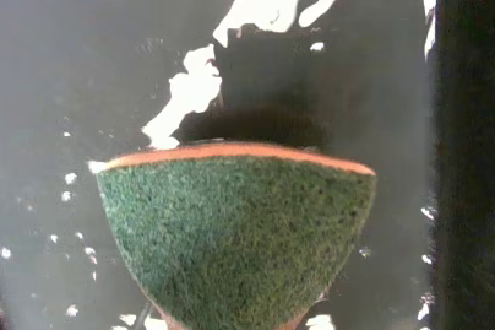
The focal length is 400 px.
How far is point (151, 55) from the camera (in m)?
0.13
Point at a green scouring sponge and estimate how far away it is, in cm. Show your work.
Pixel: (237, 215)
Opposite edges: (159, 306), (374, 189)
Span in the image = √((374 - 159)² + (306 - 189)²) = 245 px
True span ≈ 4.8 cm
Depth = focal length · true span / span in the image = 400 · 4.8 / 245 = 7.8 cm
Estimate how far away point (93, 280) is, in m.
0.16
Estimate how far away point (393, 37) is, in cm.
11.8
